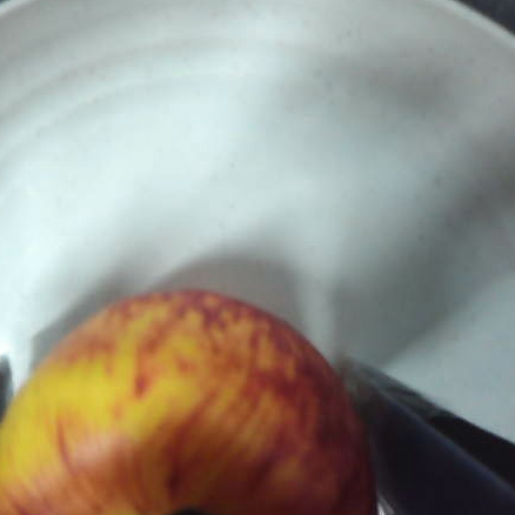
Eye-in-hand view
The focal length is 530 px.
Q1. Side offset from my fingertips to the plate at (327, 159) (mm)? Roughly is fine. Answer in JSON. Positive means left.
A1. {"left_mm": -35}

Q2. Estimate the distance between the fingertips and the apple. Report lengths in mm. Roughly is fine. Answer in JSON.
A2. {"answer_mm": 58}

